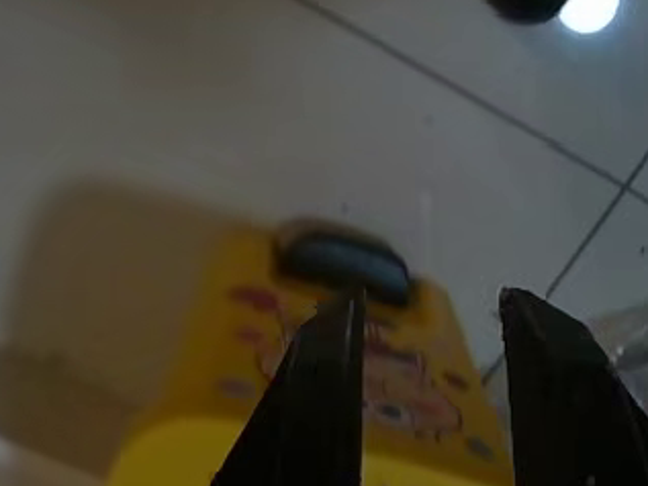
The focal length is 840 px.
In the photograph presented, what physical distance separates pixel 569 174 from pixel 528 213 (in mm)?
39

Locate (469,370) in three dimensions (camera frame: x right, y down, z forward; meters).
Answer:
(0.088, 0.077, 0.500)

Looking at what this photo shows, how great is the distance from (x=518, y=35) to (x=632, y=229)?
0.163 m

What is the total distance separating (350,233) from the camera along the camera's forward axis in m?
0.573

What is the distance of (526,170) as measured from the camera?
0.568 metres

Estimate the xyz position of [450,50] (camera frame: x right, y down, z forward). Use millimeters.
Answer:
(83, -126, 541)

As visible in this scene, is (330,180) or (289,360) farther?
(330,180)

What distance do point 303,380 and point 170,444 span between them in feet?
0.874

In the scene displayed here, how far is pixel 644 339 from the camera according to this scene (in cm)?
59.7

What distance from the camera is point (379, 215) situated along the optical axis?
1.875 ft

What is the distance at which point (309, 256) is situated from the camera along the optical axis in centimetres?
54.7

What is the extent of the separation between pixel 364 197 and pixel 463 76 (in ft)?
0.341

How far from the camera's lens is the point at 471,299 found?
0.591 meters

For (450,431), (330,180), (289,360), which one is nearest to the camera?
(289,360)

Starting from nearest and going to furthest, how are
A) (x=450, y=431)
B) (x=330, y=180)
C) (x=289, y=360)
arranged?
(x=289, y=360) < (x=450, y=431) < (x=330, y=180)

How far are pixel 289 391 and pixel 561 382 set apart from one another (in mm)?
28

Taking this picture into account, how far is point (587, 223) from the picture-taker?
1.901 ft

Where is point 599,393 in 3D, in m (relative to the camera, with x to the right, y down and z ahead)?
(0.028, 0.015, 0.082)

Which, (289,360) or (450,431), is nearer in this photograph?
(289,360)

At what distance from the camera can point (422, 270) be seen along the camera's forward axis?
0.583 m

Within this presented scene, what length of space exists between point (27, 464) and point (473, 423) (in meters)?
0.289

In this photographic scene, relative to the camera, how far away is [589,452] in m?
0.077
